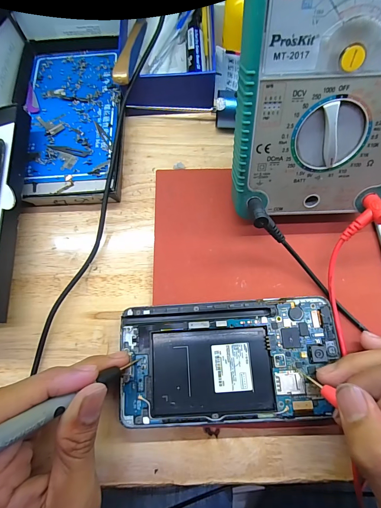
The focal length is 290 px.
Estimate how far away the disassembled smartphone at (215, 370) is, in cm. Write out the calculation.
Edge pixels: (128, 369), (340, 356)
True size across the view ≈ 14.5 cm
Size in pixels = √((340 - 128)² + (369 - 356)²) = 212 px
Distance from the camera = focal length · true size / size in pixels = 290 · 14.5 / 212 = 19.8 cm
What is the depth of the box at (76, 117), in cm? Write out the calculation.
Edge pixels: (77, 50), (67, 205)
True size across the view ≈ 14.3 cm
Size in pixels = √((77 - 67)² + (205 - 50)²) = 155 px
Distance from the camera = focal length · true size / size in pixels = 290 · 14.3 / 155 = 26.8 cm
